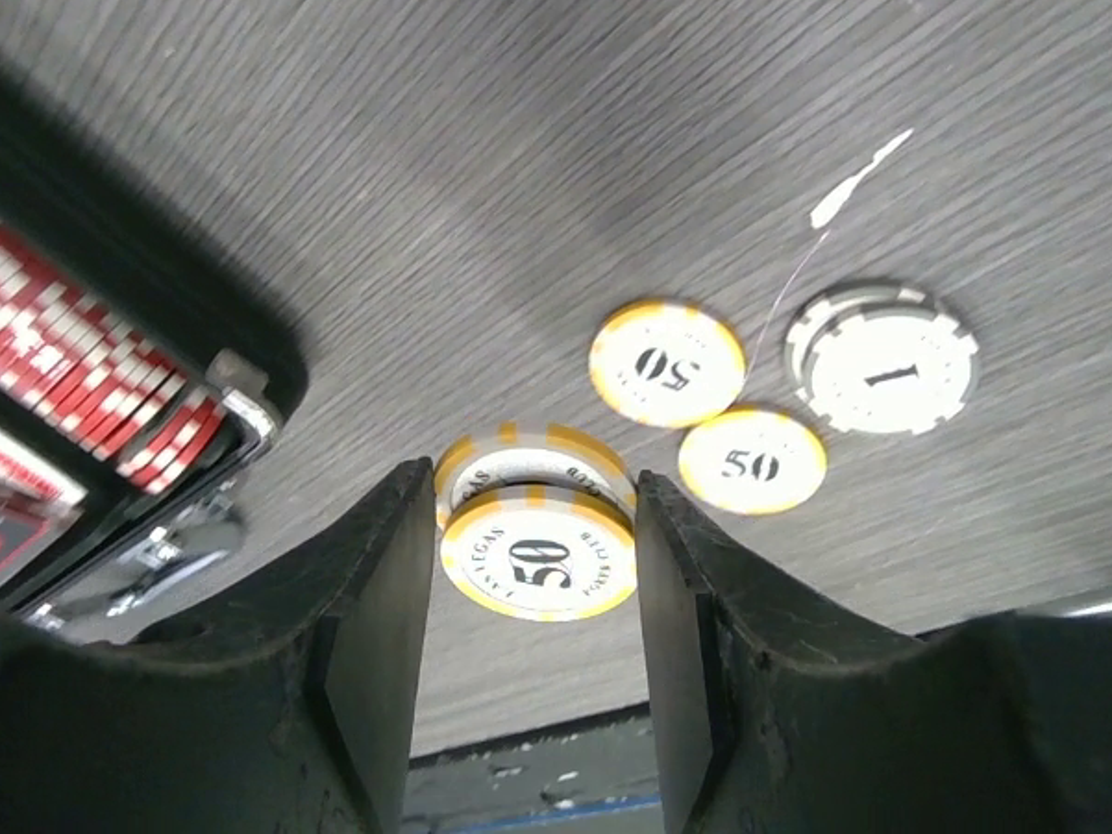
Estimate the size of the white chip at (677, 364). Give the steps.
Physical size ≈ 4.0 cm
Edge pixels: (589, 364), (744, 364)
Size in pixels = 744 - 589 = 155 px
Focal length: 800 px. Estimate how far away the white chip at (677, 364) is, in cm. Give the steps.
Depth = focal length * physical size / size in pixels = 800 * 4.0 / 155 = 20.6 cm
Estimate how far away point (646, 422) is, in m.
0.221
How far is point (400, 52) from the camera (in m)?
0.171
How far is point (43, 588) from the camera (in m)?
0.294
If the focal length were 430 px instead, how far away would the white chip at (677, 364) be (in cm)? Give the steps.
Depth = focal length * physical size / size in pixels = 430 * 4.0 / 155 = 11.1 cm
